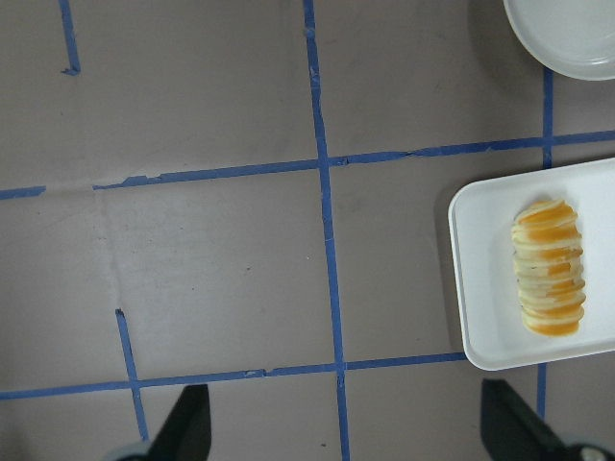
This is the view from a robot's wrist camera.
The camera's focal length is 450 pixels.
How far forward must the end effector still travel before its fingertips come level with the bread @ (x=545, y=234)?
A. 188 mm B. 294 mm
B
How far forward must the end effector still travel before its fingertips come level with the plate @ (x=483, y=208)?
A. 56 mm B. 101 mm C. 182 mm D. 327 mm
D
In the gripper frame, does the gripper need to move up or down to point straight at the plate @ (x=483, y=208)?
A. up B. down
A
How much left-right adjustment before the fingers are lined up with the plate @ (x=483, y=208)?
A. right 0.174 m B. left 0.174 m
A
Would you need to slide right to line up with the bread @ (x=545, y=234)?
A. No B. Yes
B
